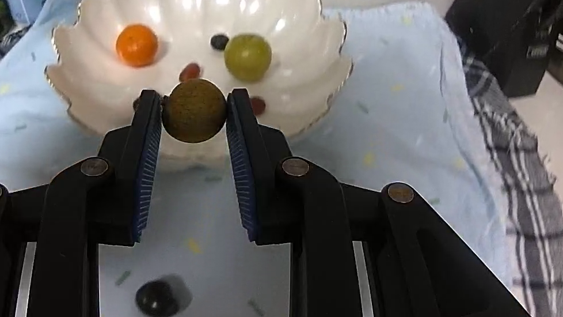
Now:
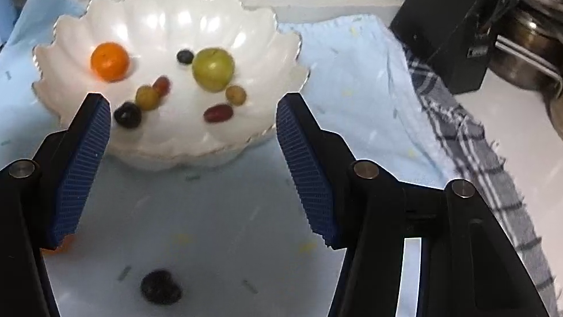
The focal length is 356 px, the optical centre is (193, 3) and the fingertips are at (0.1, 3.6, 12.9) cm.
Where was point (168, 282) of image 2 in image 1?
[165, 294]
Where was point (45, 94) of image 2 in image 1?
[59, 78]
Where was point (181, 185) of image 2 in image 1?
[198, 187]
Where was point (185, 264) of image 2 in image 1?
[191, 275]
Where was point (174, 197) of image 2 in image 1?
[189, 200]
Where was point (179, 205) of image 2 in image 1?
[194, 209]
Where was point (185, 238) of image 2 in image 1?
[196, 246]
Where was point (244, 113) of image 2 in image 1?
[278, 108]
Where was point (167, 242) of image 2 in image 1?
[175, 249]
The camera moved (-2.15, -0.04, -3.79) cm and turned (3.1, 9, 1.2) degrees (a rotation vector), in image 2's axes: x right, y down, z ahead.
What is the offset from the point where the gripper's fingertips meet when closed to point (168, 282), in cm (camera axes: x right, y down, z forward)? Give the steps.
Same point in image 1: (165, 294)
Lens distortion: too large to triangulate
Depth ≈ 19.1 cm
Right of the camera ≈ -1.7 cm
Down from the camera ≈ 19.4 cm
From the fingertips = (right, down, depth) - fingertips = (-1.7, 19.4, 19.1) - (0.1, 3.6, 12.9) = (-1.8, 15.8, 6.2) cm
If I closed now, would that point be between the fingertips? no
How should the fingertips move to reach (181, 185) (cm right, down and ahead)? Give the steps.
Same point in image 1: (198, 187)
Lens distortion: too large to triangulate
Depth ≈ 28.7 cm
Right of the camera ≈ -1.1 cm
Down from the camera ≈ 16.2 cm
From the fingertips = (right, down, depth) - fingertips = (-1.1, 16.2, 28.7) - (0.1, 3.6, 12.9) = (-1.2, 12.6, 15.8) cm
If I closed now, would that point be between the fingertips? no
